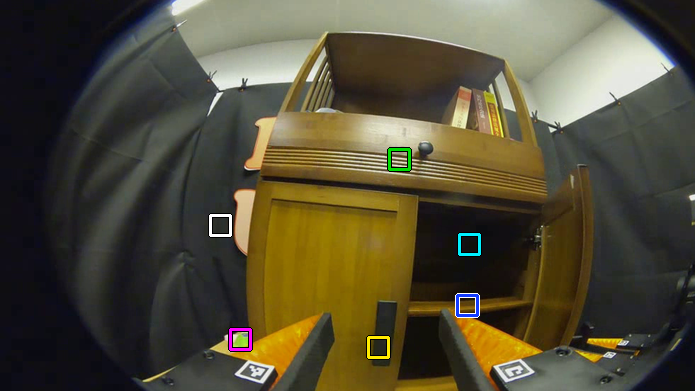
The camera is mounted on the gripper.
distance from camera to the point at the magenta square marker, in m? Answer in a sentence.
I'd estimate 0.521m.

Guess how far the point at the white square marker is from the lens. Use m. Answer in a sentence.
The depth is 0.914m.

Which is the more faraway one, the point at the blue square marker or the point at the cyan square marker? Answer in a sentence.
My answer is the point at the cyan square marker.

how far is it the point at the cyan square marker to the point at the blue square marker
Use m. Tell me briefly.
Approximately 0.343m.

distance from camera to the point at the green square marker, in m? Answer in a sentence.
It's roughly 0.375m from the lens.

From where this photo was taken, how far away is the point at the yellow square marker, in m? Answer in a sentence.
It's roughly 0.279m from the lens.

